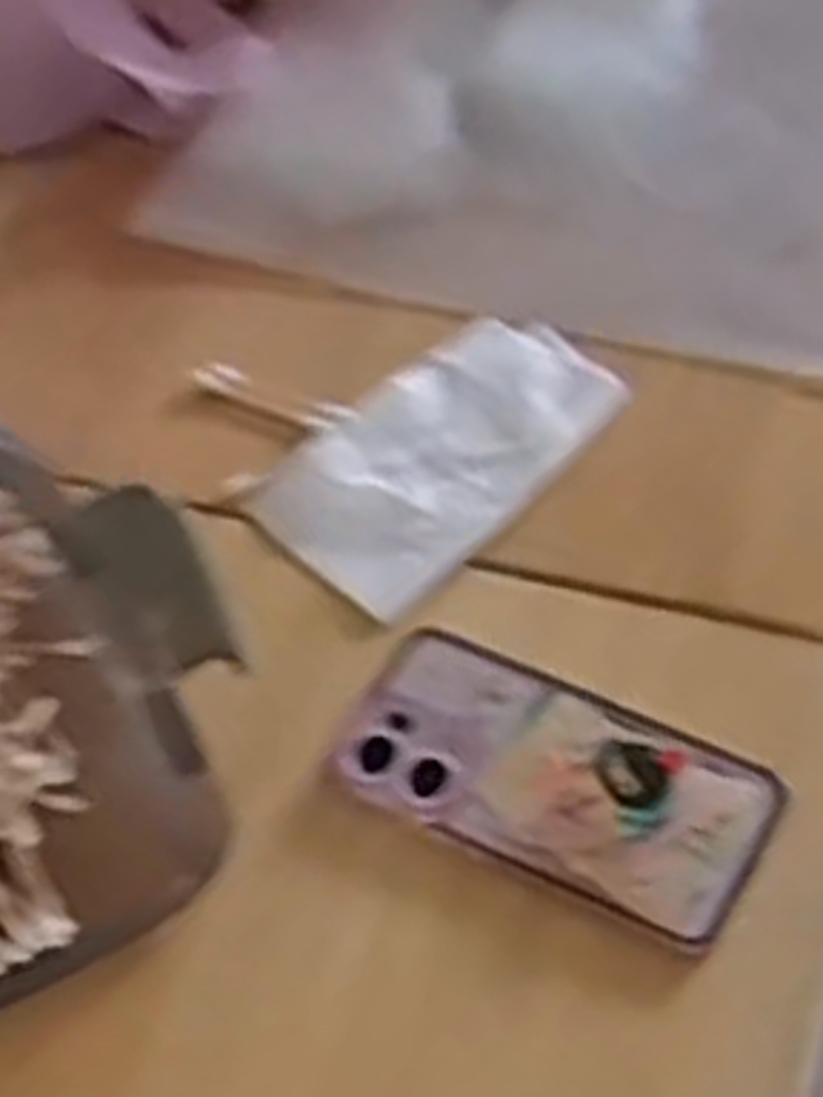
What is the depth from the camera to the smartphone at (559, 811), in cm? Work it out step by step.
Edge pixels: (364, 692), (753, 872)
Real size parallel to the image plane ~ 15.9 cm
Apparent size = sqrt((753 - 364)**2 + (872 - 692)**2) = 429 px
Focal length ~ 1870 px
Distance from the camera = focal length * real size / apparent size = 1870 * 15.9 / 429 = 69.3 cm
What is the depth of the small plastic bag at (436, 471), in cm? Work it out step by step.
Edge pixels: (305, 570), (565, 340)
Real size parallel to the image plane ~ 14.7 cm
Apparent size = sqrt((565 - 305)**2 + (570 - 340)**2) = 347 px
Distance from the camera = focal length * real size / apparent size = 1870 * 14.7 / 347 = 79.2 cm
